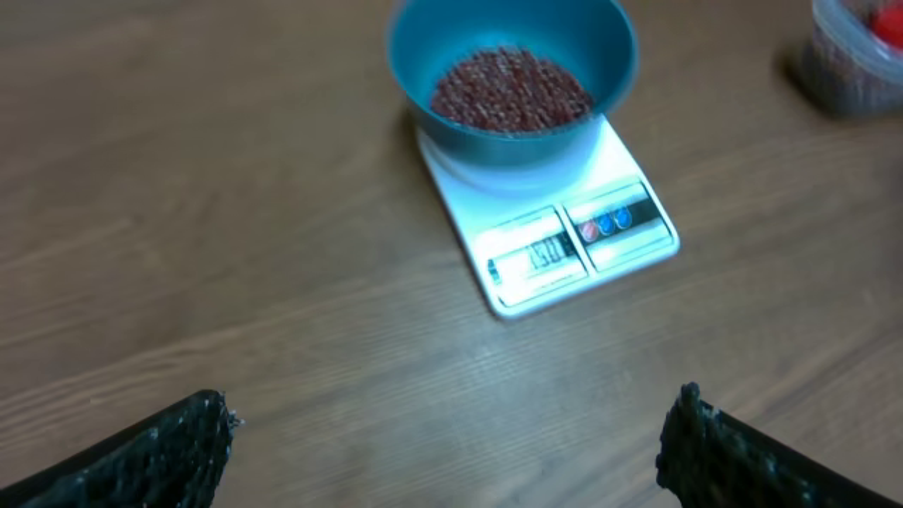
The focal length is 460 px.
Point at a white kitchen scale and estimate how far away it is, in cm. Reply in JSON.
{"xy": [562, 223], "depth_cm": 34.2}
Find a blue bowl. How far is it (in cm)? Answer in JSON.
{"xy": [574, 33], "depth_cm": 35.7}
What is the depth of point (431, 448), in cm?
29.7
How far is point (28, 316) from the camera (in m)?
0.338
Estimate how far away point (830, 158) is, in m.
0.389
